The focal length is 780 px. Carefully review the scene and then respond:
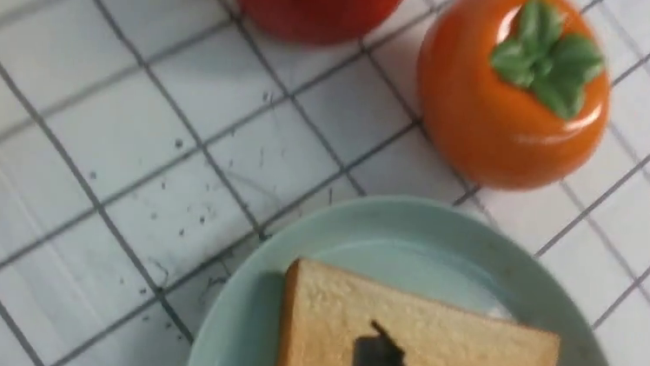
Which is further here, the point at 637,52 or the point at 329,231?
the point at 637,52

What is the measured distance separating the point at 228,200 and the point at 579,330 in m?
0.16

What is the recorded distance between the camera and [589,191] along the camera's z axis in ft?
1.35

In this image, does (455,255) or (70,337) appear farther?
(455,255)

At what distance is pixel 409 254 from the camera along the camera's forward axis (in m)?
0.33

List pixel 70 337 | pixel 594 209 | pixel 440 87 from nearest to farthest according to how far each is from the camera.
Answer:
pixel 70 337, pixel 440 87, pixel 594 209

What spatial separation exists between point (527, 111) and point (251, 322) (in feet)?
0.45

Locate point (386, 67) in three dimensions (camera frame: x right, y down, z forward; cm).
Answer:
(2.8, -5.3, 36.4)

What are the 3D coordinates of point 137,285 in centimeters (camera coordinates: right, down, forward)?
(-7.1, 3.9, 29.5)

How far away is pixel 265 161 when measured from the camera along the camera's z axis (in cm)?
33.1

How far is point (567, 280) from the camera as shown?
38.3 cm

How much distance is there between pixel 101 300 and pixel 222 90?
0.332 feet

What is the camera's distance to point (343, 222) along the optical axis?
0.32m

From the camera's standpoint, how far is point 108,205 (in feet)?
1.00

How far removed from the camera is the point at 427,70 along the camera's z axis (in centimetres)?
33.0

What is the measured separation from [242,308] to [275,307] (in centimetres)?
1.4

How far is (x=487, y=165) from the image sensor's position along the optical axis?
329 millimetres

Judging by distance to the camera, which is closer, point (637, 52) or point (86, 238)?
point (86, 238)

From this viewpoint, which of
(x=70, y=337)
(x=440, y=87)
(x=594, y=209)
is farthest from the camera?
(x=594, y=209)

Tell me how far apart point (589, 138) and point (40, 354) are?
0.23 metres

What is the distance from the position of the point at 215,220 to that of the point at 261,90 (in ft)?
0.20

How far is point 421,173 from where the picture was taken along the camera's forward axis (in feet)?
1.17

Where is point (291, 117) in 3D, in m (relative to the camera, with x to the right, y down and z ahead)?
(-0.014, -0.028, 0.338)
